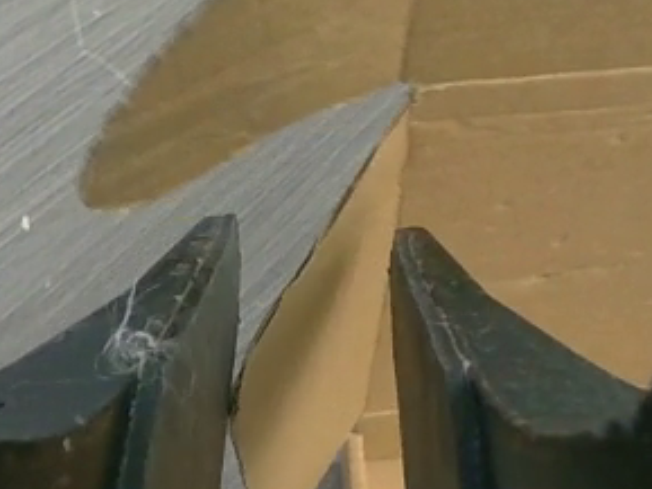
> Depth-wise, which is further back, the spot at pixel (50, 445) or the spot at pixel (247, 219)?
spot at pixel (247, 219)
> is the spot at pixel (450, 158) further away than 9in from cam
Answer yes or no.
No.
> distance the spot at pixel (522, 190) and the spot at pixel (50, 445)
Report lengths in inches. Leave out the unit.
4.6
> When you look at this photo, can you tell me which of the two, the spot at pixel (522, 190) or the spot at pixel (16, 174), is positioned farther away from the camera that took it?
spot at pixel (16, 174)
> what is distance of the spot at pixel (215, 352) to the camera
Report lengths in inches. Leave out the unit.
5.1
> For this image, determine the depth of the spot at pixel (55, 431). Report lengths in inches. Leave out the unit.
2.6
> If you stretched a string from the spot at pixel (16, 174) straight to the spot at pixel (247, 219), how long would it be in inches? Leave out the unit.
3.9
